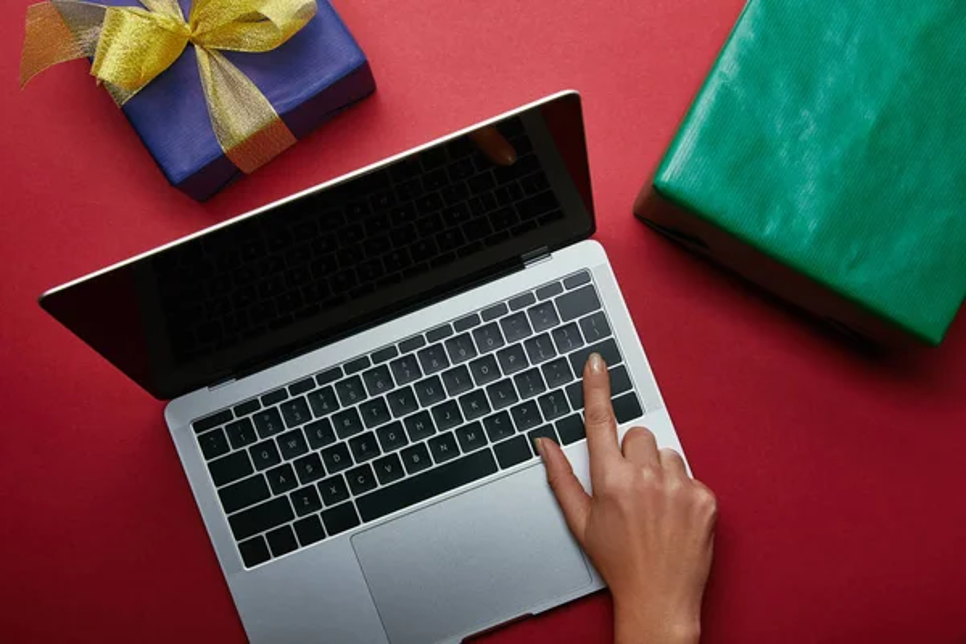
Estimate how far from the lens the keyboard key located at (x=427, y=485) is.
82.1 centimeters
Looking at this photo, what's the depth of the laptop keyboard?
82.0 centimeters
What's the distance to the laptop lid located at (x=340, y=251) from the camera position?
75.6 centimeters
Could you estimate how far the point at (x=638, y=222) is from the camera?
85.2 centimeters
